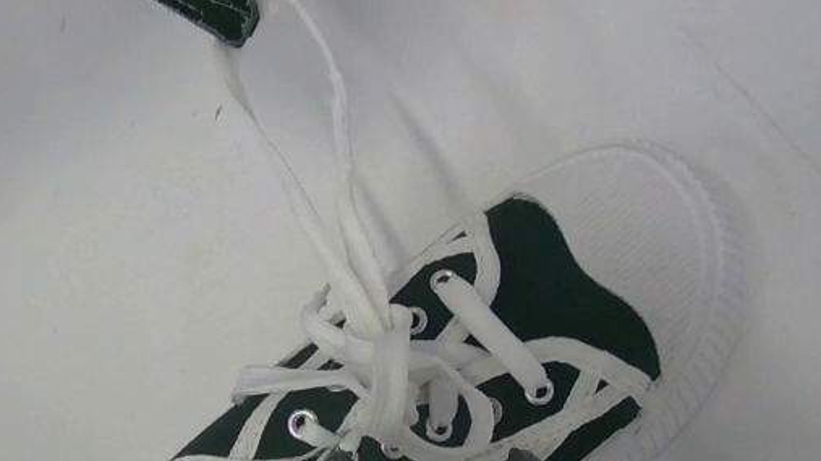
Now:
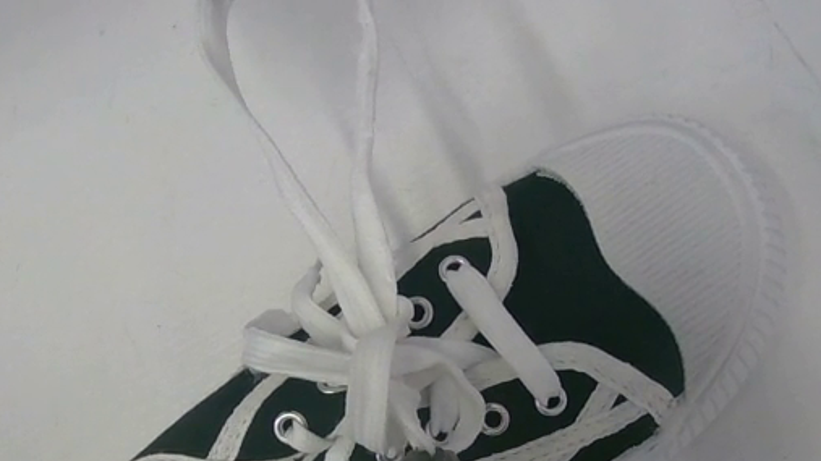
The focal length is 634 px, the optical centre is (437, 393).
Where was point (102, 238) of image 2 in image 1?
[131, 297]
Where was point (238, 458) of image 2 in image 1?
[257, 456]
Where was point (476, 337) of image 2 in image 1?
[468, 338]
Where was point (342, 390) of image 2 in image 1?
[347, 390]
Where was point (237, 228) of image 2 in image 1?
[252, 277]
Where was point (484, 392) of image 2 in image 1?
[479, 387]
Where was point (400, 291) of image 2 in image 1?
[397, 300]
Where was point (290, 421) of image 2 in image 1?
[303, 418]
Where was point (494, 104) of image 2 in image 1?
[476, 151]
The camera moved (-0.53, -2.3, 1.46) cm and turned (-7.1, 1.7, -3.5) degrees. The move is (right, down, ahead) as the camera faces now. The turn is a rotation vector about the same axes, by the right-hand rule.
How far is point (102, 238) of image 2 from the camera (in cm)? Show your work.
Match in image 1: (131, 297)
Lens distortion: small
Without the rotation = (131, 297) rotated by (7.1, -1.7, 3.5) degrees = (107, 192)
Parallax in y = 192 - 238 = -46 px
Pixels from centre = 192 - 393 = -201 px
Depth = (focal length * move down - pixels from centre * move ahead) / parallax = (634 * (-2.3) - (-201) * 1.46) / (-46) = (-1458.2 - (-293.46)) / (-46) = -1164.74 / (-46) = 25.3 cm
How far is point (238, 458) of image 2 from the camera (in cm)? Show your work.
Match in image 1: (257, 456)
Lens distortion: small
Without the rotation = (257, 456) rotated by (7.1, -1.7, 3.5) degrees = (236, 366)
Parallax in y = 366 - 458 = -92 px
Pixels from centre = 366 - 393 = -27 px
Depth = (focal length * move down - pixels from centre * move ahead) / parallax = (634 * (-2.3) - (-27) * 1.46) / (-92) = (-1458.2 - (-39.42)) / (-92) = -1418.78 / (-92) = 15.4 cm
